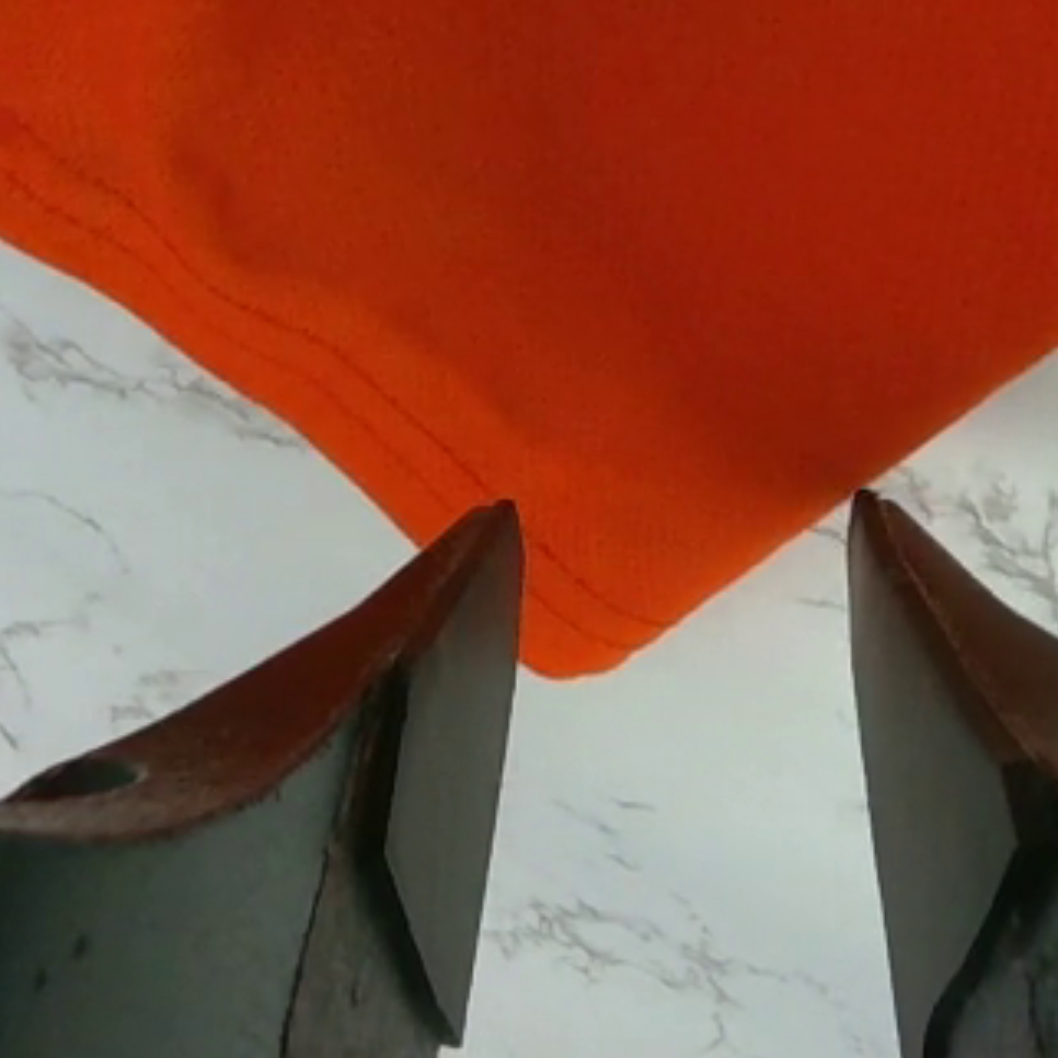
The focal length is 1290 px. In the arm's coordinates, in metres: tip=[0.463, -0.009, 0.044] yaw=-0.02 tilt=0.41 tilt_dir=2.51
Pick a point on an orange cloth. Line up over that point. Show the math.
Orange cloth: pixel (616, 34)
Going straight down, the gripper lands at: (716, 452)
Gap right in the picture ≈ -0.014 m
Gap up in the picture ≈ 0.050 m
Picture right, in the arm's axes = (cos(yaw), sin(yaw)) = (cos(-0.02), sin(-0.02)) = (1.000, -0.020)
Picture up, in the arm's axes = (-sin(yaw), cos(yaw)) = (0.020, 1.000)
Move = gap right × picture right + gap up × picture up = -0.014 × (1.000, -0.020) + 0.050 × (0.020, 1.000) = (-0.013, 0.050) m
Goal = tip + move = (0.463, -0.009) + (-0.013, 0.050) = (0.450, 0.041) m
Distance to move = √((-0.013)² + 0.050²) = 0.052 m
Lined up before the move (within 0.02 m)? 0.052 ≥ 0.02, so no
